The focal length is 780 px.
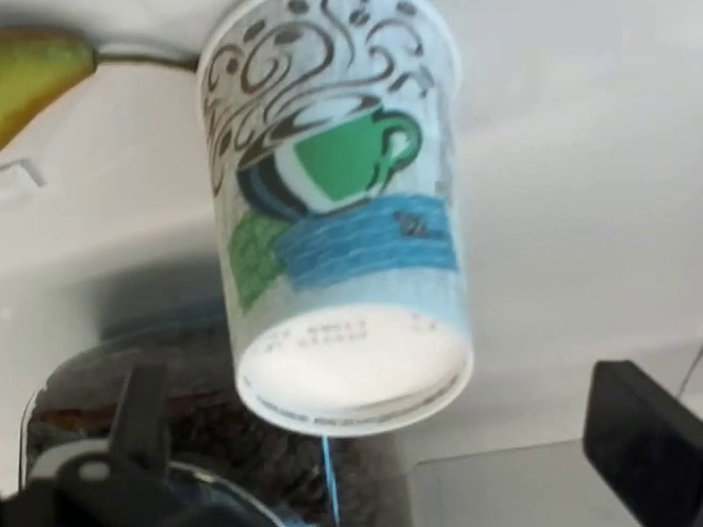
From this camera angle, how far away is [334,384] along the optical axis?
225 millimetres

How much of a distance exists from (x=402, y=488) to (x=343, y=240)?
22.9 cm

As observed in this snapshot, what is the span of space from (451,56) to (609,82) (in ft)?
0.190

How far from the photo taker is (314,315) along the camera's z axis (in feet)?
0.668

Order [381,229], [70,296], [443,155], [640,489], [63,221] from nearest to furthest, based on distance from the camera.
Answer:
[640,489]
[381,229]
[443,155]
[63,221]
[70,296]

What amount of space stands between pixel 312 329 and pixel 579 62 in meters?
0.139

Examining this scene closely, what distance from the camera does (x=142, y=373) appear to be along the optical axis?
146 mm

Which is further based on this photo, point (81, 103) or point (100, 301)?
point (100, 301)

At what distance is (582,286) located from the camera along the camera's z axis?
0.370m

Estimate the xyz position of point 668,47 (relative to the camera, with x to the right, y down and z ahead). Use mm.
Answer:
(101, -70, 277)

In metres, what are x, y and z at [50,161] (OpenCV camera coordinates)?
(-0.119, -0.041, 0.299)

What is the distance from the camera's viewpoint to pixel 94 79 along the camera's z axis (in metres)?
0.271

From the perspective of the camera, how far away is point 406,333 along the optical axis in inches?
8.42

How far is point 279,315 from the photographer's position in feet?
0.676

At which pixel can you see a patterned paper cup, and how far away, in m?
(337, 186), 0.215 m

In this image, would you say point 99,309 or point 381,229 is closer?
point 381,229

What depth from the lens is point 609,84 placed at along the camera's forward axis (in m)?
0.287

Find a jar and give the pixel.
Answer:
(224, 392)

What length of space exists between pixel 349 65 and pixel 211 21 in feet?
0.183
